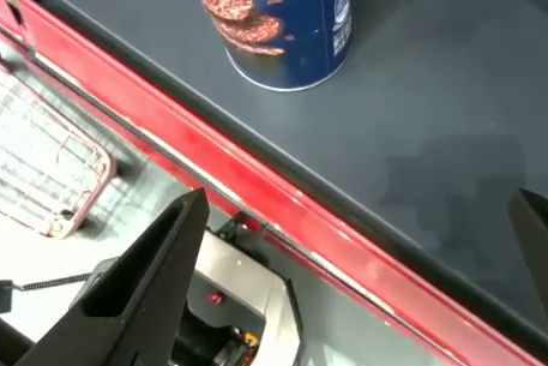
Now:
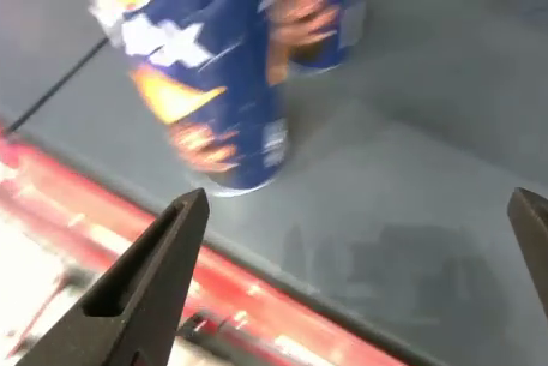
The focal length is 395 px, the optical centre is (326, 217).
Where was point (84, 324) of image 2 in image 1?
on the gripper
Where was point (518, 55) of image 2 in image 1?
out of view
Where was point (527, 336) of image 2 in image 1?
out of view
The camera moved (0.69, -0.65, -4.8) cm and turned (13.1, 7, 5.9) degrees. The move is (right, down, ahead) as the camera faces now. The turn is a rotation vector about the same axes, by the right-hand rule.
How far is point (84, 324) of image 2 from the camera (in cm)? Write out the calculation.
Match in image 1: it moves with the camera, so can't triangulate
Estimated depth ≈ 7.3 cm
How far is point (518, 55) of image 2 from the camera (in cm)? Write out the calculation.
Match in image 1: out of view, so can't triangulate
Estimated depth ≈ 31.4 cm
